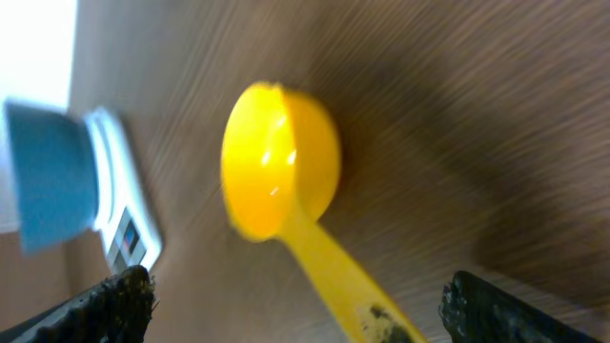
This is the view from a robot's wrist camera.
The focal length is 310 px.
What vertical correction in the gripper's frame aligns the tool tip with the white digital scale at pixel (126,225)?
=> Down: 119 millimetres
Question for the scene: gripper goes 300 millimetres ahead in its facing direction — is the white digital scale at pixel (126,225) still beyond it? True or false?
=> False
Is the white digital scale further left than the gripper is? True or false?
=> True
